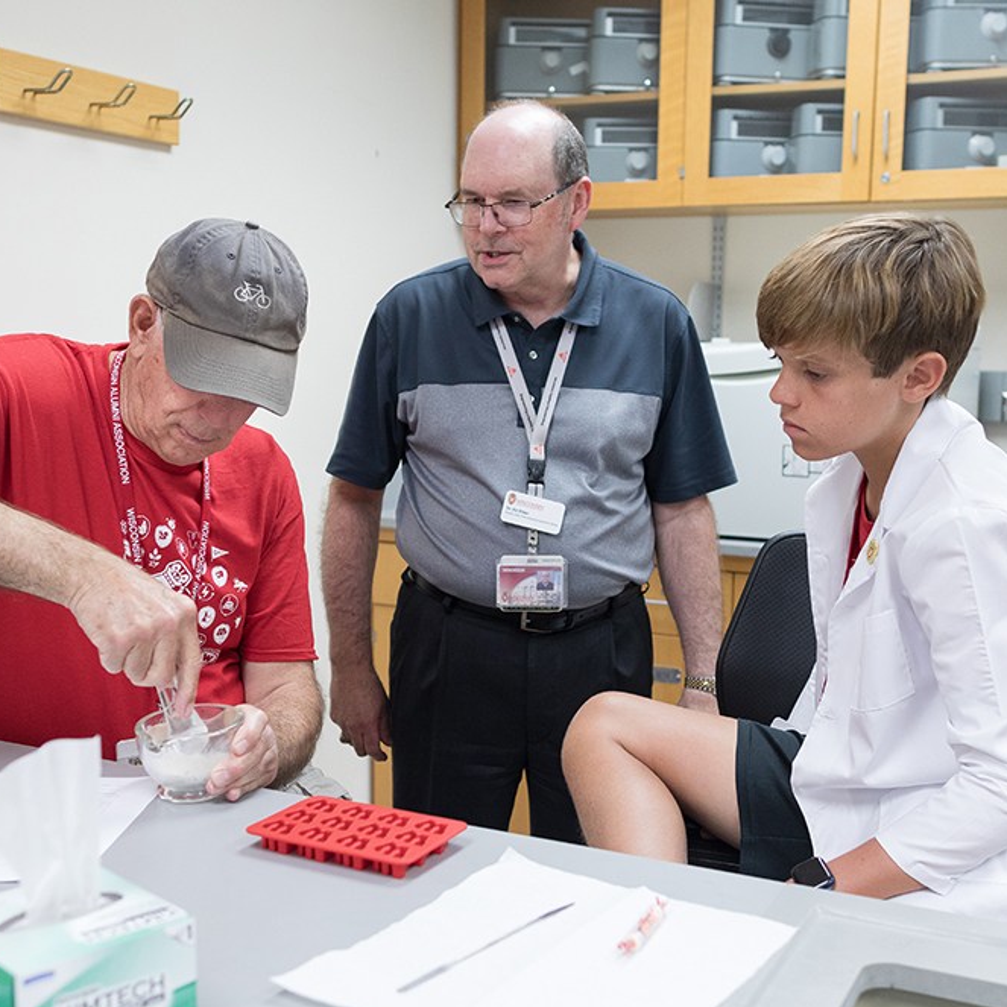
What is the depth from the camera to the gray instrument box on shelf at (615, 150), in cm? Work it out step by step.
Edge pixels: (582, 131), (657, 131)
True size parallel to the image plane ≈ 21.0 cm
Apparent size = 657 − 582 = 75 px
Focal length ≈ 1130 px
Depth = focal length × true size / apparent size = 1130 × 21.0 / 75 = 316.4 cm
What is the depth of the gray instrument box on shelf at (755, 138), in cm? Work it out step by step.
Edge pixels: (711, 141), (789, 141)
True size parallel to the image plane ≈ 20.8 cm
Apparent size = 789 − 711 = 78 px
Depth = focal length × true size / apparent size = 1130 × 20.8 / 78 = 301.3 cm
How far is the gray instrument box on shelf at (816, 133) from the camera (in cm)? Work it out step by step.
Edge pixels: (816, 102), (816, 172)
True size parallel to the image plane ≈ 18.0 cm
Apparent size = 172 − 102 = 70 px
Depth = focal length × true size / apparent size = 1130 × 18.0 / 70 = 290.6 cm
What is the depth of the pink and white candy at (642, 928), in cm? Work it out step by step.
Edge pixels: (666, 900), (623, 953)
True size parallel to the image plane ≈ 4.9 cm
Apparent size = √((666 − 623)² + (953 − 900)²) = 68 px
Depth = focal length × true size / apparent size = 1130 × 4.9 / 68 = 81.4 cm
